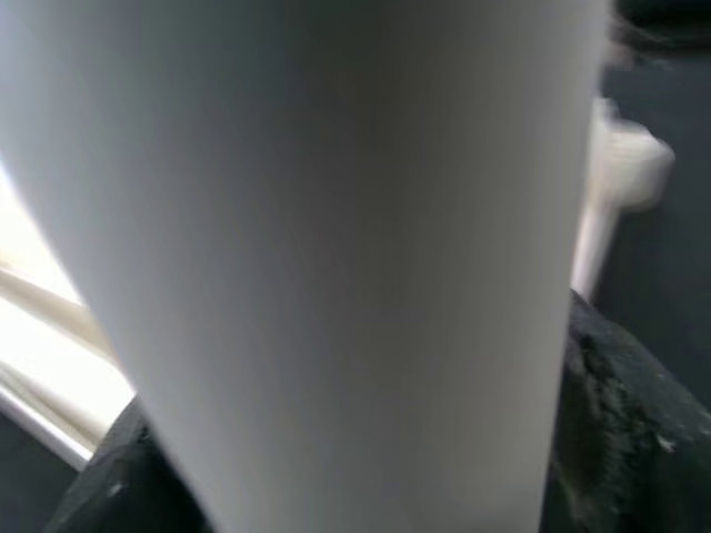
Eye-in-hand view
Euclidean distance the leg near (x=332, y=221) to pixel (x=458, y=88) (mm) ... 17
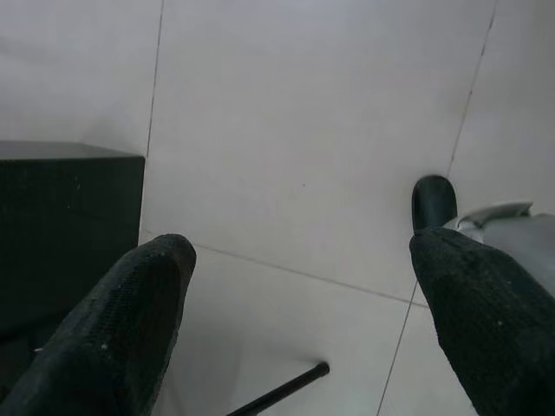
Euclidean distance pixel (x=285, y=67) to pixel (x=430, y=103) (mm) ... 255
